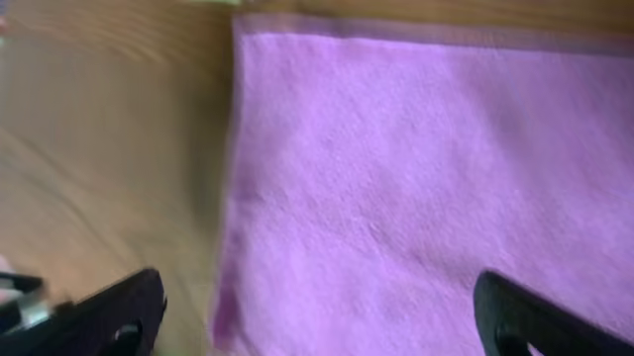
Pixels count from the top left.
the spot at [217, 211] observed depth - 312 millimetres
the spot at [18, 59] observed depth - 532 millimetres
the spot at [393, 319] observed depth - 225 millimetres
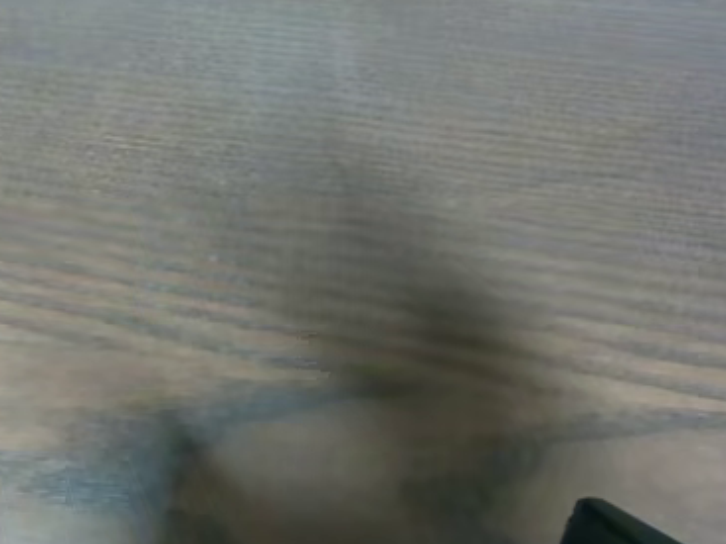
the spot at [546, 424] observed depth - 191 millimetres
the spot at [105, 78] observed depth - 233 millimetres
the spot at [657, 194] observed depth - 237 millimetres
